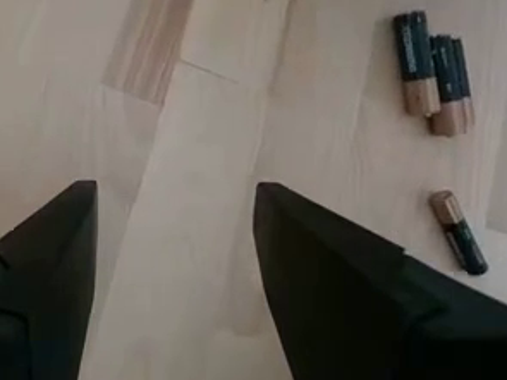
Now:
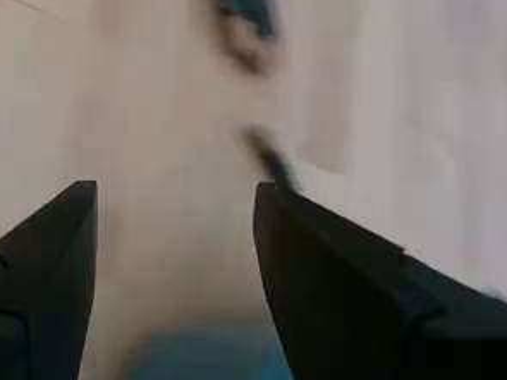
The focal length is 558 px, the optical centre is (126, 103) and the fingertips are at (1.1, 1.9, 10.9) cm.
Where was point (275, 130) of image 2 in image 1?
[461, 197]
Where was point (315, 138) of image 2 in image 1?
out of view
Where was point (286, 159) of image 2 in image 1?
[469, 227]
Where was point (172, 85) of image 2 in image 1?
[347, 146]
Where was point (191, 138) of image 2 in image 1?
[366, 202]
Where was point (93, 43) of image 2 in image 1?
[266, 102]
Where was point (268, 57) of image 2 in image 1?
[452, 115]
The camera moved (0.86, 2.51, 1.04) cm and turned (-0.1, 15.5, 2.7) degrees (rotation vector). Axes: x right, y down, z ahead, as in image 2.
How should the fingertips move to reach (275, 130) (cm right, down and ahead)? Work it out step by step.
Match in image 1: (461, 197)
Lens distortion: small
With the camera's turn undone = (461, 197) rotated by (0.1, -15.5, -2.7) degrees = (284, 175)
Disparity in y = 175 − 130 = 45 px
Pixels from centre = 175 − 103 = 72 px
Depth = (focal length × move down − pixels from centre × move ahead) / disparity = (558 × 2.51 − 72 × 1.04) / 45 = (1400.58 − 74.88) / 45 = 1325.7 / 45 = 29.5 cm
Right of the camera = (x − centre x) × depth / focal length = (275 − 126) × 29.5 / 558 = 7.9 cm
Down from the camera = (y − centre y) × depth / focal length = (130 − 103) × 29.5 / 558 = 1.4 cm
Offset = (right, down, depth) − fingertips = (7.9, 1.4, 29.5) − (1.1, 1.9, 10.9) = (6.8, -0.5, 18.6) cm
Would the fingertips close on that exact spot? no
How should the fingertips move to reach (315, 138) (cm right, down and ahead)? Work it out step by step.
Match in image 1: out of view, so can't triangulate
Depth by eye ≈ 32.1 cm
Right of the camera = (x − centre x) × depth / focal length = (315 − 126) × 32.1 / 558 = 10.9 cm
Down from the camera = (y − centre y) × depth / focal length = (138 − 103) × 32.1 / 558 = 2.0 cm
Offset = (right, down, depth) − fingertips = (10.9, 2.0, 32.1) − (1.1, 1.9, 10.9) = (9.8, 0.1, 21.2) cm
Would the fingertips close on that exact spot? no
